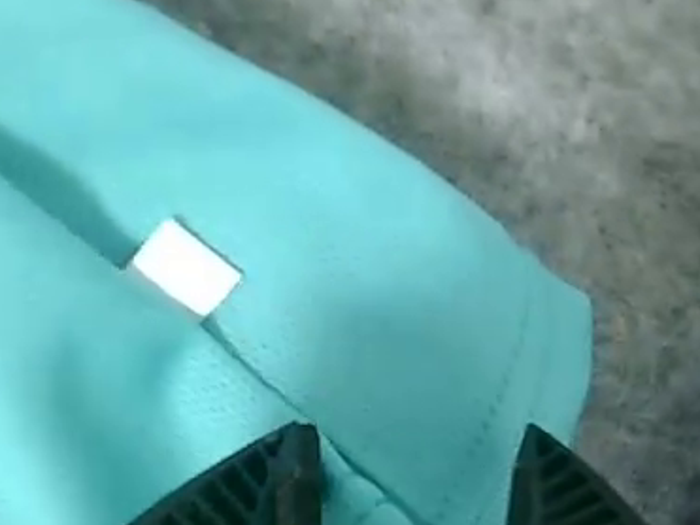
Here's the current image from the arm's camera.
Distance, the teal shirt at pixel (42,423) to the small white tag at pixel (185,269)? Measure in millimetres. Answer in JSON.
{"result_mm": 29}

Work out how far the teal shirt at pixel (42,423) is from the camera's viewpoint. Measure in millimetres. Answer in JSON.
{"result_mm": 120}

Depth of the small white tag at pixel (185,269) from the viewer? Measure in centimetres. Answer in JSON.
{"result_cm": 12.4}

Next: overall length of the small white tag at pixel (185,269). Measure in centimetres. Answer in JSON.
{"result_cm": 1.4}

